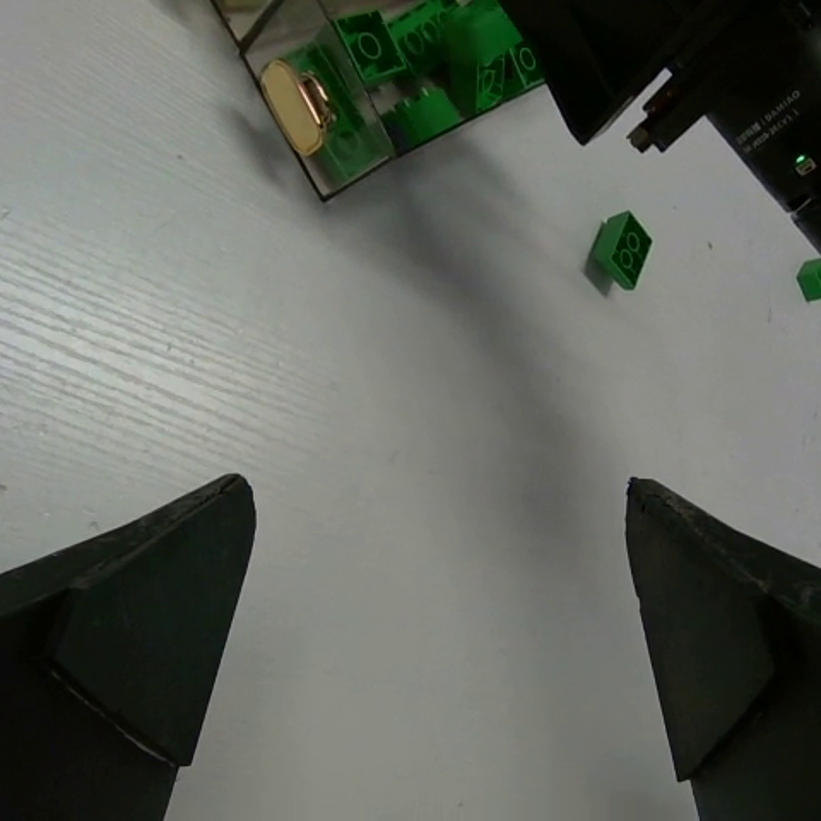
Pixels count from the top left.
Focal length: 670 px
After a horizontal mirror of the image, is the green brick seen at [426, 115] found to the left or right of the dark green lego seen at [620, 252]?

right

Quick one, camera's view: which side of the dark green lego seen at [620, 252] is farther from the gripper, right or left?

right

